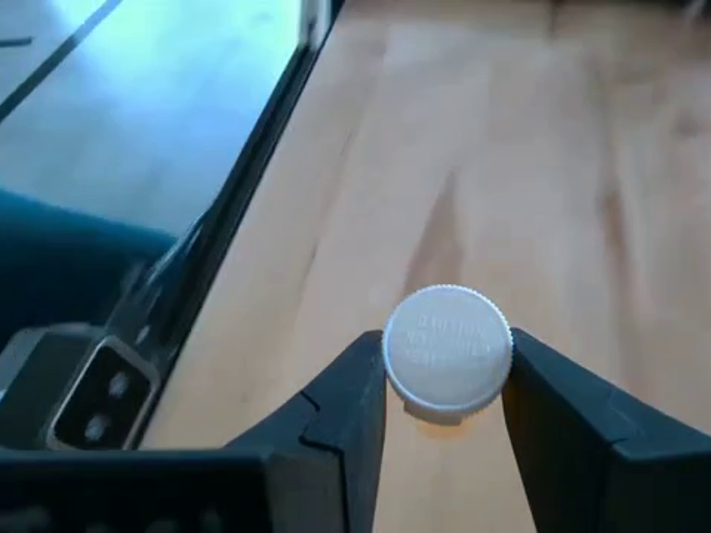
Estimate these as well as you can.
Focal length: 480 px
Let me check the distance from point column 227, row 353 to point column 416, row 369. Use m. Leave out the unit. 0.171
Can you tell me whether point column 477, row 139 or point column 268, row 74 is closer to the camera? point column 477, row 139
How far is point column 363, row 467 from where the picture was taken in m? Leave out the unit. 0.072
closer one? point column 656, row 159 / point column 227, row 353 point column 227, row 353
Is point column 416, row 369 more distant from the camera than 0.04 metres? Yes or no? yes
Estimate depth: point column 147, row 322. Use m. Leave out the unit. 0.239
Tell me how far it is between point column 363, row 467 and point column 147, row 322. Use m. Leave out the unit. 0.194
